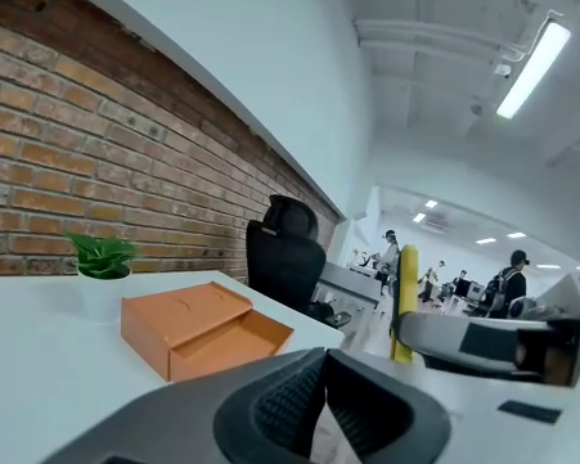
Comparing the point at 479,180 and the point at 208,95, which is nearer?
the point at 208,95

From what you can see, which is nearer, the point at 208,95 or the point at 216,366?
the point at 216,366

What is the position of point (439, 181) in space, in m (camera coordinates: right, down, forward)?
(2.142, -0.796, 2.305)

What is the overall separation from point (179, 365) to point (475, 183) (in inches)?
138.04

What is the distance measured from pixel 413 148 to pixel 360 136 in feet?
3.496

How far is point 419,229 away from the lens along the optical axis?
388.4 centimetres

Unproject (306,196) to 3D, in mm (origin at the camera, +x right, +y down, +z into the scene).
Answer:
(148, -331, 1762)

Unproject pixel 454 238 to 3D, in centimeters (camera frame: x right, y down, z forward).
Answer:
(374.3, 7.3, 347.8)

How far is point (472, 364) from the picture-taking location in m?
0.070

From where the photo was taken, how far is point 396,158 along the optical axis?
261.6cm

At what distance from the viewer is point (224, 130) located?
841 millimetres

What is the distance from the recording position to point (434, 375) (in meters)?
0.054

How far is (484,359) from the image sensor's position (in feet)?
0.217

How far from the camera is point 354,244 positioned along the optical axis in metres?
3.393

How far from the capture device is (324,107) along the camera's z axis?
1267 millimetres

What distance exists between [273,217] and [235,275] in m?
0.539

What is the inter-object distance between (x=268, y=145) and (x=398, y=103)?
2.329 metres

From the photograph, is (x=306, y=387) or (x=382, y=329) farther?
(x=382, y=329)

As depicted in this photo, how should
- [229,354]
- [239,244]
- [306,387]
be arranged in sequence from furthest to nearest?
[239,244]
[229,354]
[306,387]

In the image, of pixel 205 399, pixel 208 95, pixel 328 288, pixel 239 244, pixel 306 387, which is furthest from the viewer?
pixel 328 288

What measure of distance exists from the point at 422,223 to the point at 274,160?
13.581ft

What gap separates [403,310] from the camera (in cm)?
11.4

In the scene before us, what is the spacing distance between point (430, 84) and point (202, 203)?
102.76 inches
